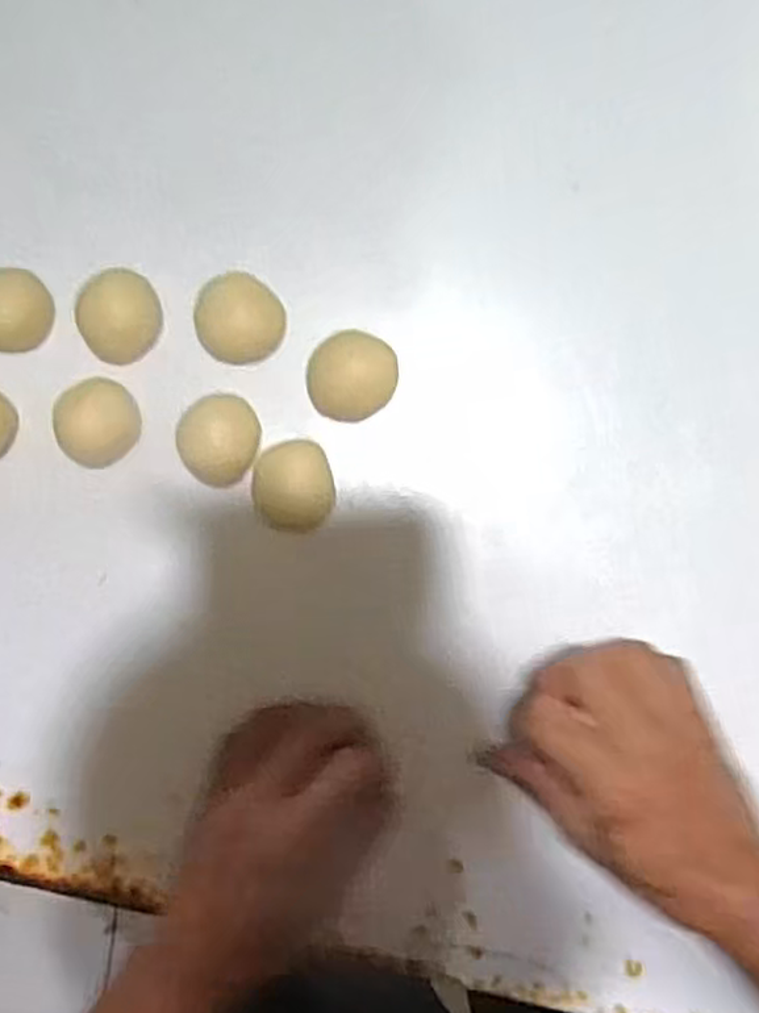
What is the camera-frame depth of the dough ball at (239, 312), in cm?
47.5
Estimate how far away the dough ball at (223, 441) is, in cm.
47.4
